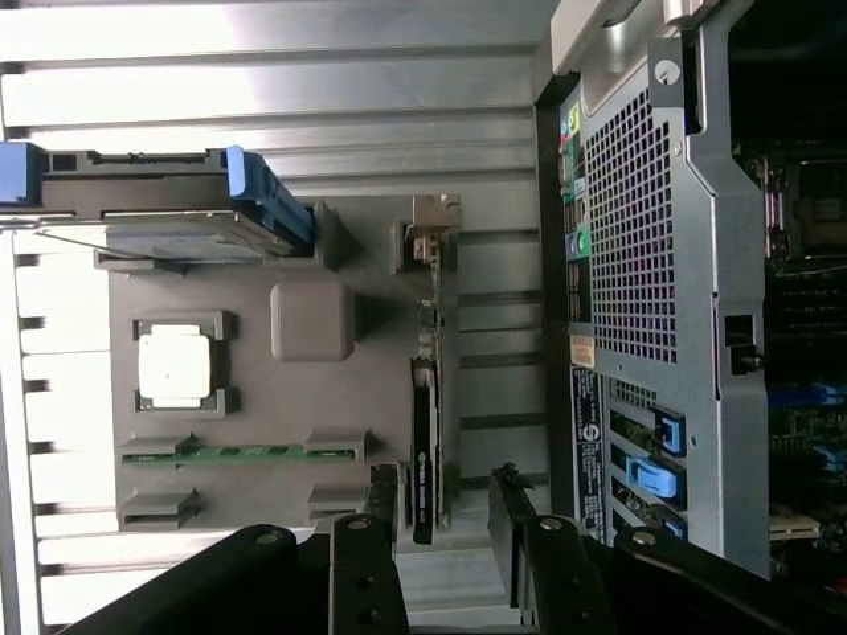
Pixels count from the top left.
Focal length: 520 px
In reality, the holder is 1.2 inches wide.
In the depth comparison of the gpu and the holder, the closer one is the holder.
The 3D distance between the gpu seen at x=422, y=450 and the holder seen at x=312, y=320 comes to 4.0 inches.
